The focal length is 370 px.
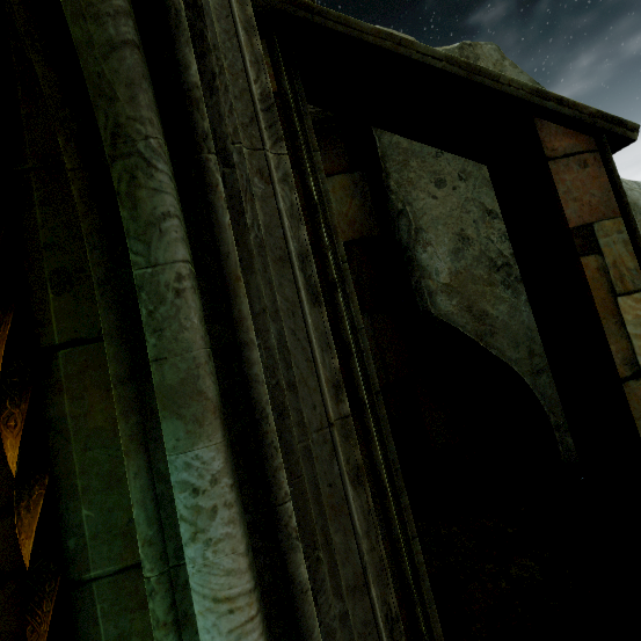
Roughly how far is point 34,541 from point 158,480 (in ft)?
6.81

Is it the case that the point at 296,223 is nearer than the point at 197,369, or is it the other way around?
the point at 197,369

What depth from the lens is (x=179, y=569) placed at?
1.03 m

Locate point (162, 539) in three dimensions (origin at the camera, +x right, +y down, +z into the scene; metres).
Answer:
(-0.43, 0.59, 1.03)

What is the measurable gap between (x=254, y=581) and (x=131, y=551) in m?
1.80

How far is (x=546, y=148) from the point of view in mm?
3360

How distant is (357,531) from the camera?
162cm

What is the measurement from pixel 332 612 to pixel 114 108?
1618 millimetres

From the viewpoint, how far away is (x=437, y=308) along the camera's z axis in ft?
17.7

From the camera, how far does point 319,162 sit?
3223 millimetres

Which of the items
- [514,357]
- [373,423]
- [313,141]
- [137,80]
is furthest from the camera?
[514,357]

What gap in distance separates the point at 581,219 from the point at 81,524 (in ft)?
14.7

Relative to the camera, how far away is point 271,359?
4.19 feet

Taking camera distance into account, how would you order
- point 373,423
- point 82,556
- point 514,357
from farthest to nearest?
point 514,357 → point 373,423 → point 82,556

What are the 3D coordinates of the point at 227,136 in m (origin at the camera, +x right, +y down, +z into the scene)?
(-0.32, -0.64, 1.26)

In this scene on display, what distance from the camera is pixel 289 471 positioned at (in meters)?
1.24

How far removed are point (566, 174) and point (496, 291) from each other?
2.26 m

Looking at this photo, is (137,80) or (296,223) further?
(296,223)

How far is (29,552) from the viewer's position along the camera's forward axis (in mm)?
2368

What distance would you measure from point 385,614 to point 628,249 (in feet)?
11.8

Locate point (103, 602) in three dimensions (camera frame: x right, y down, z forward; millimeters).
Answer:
(-1282, 1657, 2262)

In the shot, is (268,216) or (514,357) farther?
(514,357)

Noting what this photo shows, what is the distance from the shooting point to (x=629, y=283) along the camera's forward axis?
3341 mm
